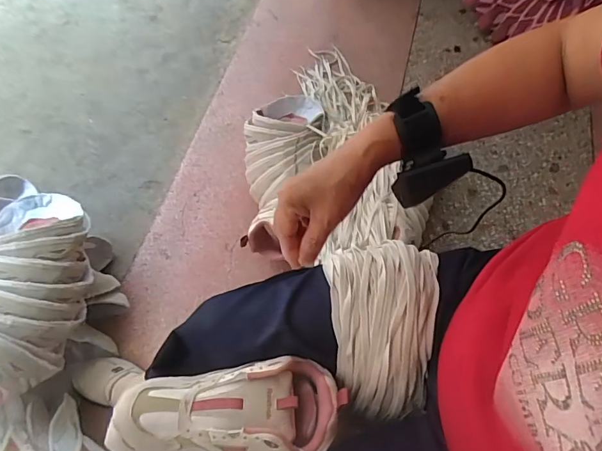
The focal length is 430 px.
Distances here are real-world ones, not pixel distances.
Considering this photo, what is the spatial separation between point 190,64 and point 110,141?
0.44 m

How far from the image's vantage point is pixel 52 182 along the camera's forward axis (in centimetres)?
123.0

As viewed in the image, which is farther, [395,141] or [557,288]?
[395,141]

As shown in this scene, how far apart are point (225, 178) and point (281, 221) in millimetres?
759

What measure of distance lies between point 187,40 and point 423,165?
1.34m

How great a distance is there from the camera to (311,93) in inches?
48.15

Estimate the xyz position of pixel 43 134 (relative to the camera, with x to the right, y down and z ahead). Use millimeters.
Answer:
(-786, -277, 1343)

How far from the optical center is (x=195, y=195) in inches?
43.32

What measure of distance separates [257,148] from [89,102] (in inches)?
27.78

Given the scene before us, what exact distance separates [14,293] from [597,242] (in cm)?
81.9

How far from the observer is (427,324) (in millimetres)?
442

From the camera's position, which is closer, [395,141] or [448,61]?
[395,141]

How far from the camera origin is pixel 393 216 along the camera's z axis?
2.729ft

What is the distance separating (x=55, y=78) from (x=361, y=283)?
146.4cm

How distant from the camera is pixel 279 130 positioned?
3.249ft

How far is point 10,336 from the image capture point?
692 mm

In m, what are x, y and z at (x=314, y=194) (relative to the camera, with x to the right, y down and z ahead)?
(0.012, -0.027, 0.369)

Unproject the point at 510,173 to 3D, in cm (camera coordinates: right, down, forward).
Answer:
(55.9, -14.0, 112.9)

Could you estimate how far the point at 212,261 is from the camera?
99.4cm

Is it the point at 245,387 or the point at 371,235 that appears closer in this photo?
the point at 245,387

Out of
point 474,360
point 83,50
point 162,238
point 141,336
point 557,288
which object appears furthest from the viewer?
point 83,50

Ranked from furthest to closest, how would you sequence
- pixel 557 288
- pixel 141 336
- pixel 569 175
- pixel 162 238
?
pixel 569 175 → pixel 162 238 → pixel 141 336 → pixel 557 288

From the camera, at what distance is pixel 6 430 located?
2.329 ft
